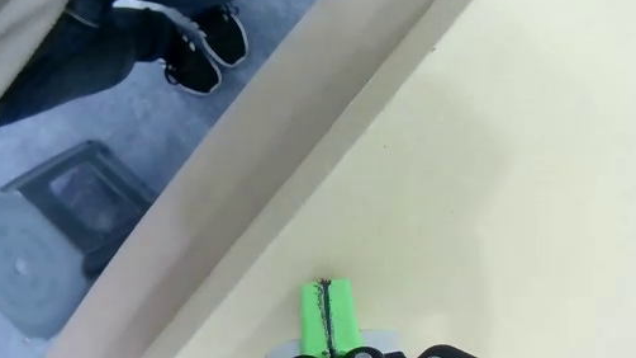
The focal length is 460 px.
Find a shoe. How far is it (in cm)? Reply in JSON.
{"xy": [222, 33], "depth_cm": 108.3}
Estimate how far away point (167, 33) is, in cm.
102.9
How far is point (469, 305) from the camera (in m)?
0.158
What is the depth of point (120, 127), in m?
1.209
